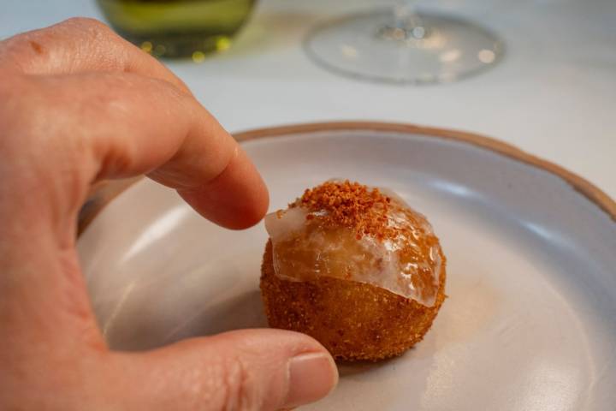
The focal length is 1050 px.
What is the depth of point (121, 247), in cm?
25.6
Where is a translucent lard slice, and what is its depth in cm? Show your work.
Pixel: (359, 253)
Edge pixels: (270, 237), (441, 263)
Size in pixels = √((441 - 270)² + (263 - 237)²) = 173 px
Actual size ≈ 3.7 cm
Depth = focal length × actual size / size in pixels = 1050 × 3.7 / 173 = 22.5 cm
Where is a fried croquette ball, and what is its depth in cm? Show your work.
Pixel: (353, 271)
Edge pixels: (266, 225), (437, 311)
Size in pixels = √((437 - 266)² + (311 - 225)²) = 191 px
Actual size ≈ 4.1 cm
Depth = focal length × actual size / size in pixels = 1050 × 4.1 / 191 = 22.5 cm
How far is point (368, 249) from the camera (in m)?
0.223
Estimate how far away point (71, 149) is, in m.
0.174
